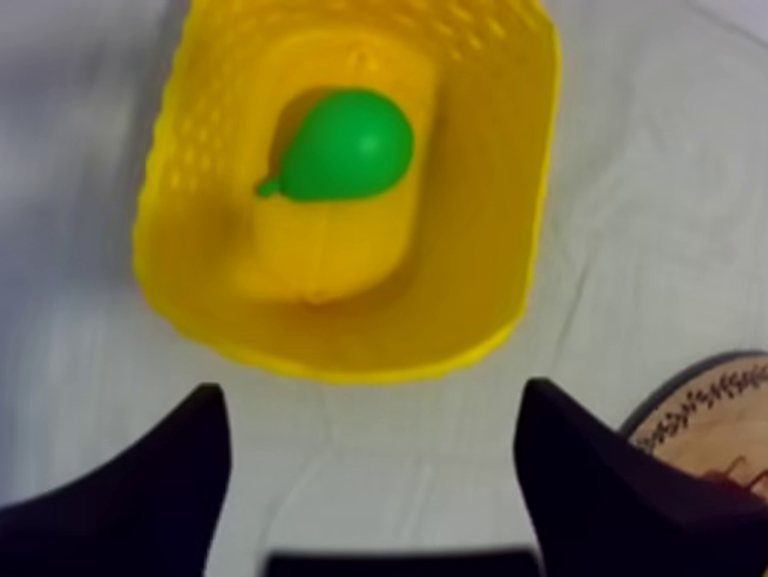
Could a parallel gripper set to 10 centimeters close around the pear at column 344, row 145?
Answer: Yes
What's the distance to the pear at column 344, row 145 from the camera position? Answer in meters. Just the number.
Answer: 0.315
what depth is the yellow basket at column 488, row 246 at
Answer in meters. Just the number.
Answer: 0.328
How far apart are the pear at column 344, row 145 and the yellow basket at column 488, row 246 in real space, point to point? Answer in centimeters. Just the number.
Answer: 9.7
